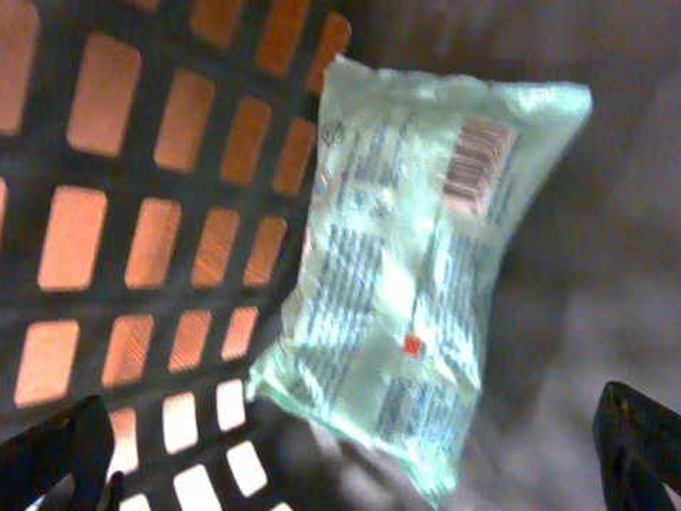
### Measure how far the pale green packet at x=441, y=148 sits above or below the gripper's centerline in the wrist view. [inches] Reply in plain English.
In the gripper's frame, the pale green packet sits relative to its pointing line, up or down, at 1.7 inches up.

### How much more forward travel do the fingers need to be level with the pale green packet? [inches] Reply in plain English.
The forward offset of the pale green packet from the gripper's fingertips along the tool axis is 2.3 inches.

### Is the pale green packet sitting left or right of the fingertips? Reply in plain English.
To grasp the pale green packet, the jaws have to slide right.

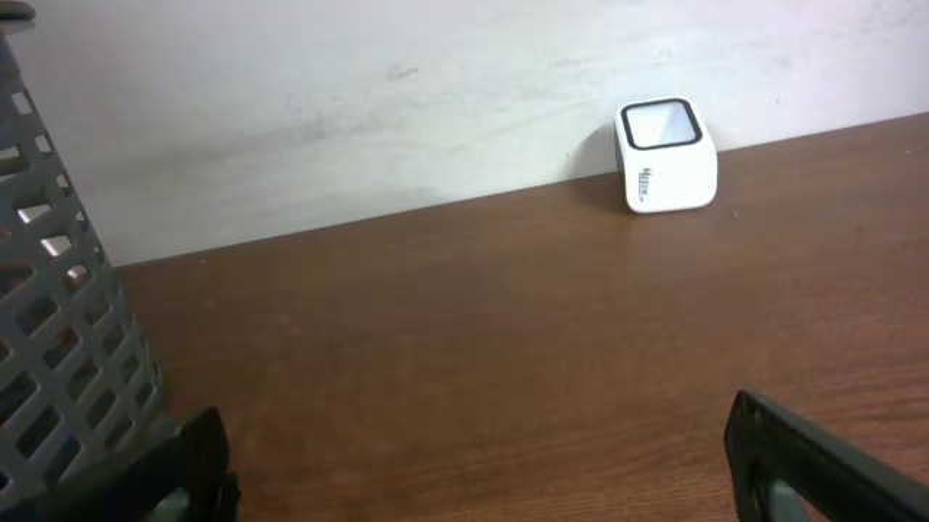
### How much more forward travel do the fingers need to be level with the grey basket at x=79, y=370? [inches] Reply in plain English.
The forward offset of the grey basket from the gripper's fingertips along the tool axis is 5.2 inches.

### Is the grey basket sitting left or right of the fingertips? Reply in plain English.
To grasp the grey basket, the jaws have to slide left.

